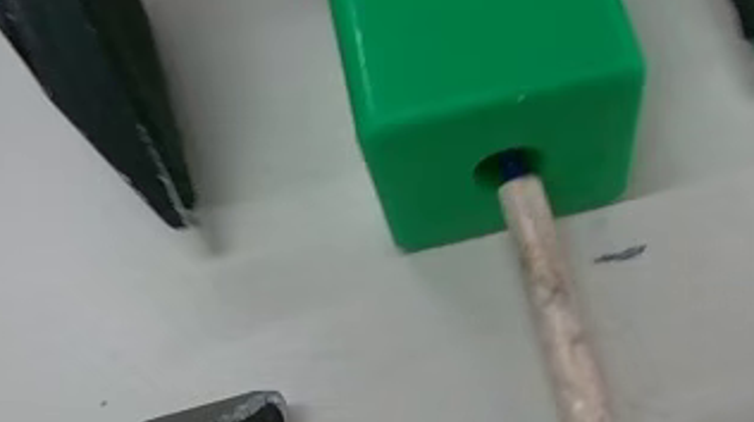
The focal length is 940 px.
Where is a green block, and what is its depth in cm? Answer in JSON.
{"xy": [487, 44], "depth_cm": 9.1}
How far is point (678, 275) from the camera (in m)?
0.11
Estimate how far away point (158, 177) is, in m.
0.10
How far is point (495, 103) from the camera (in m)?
0.09
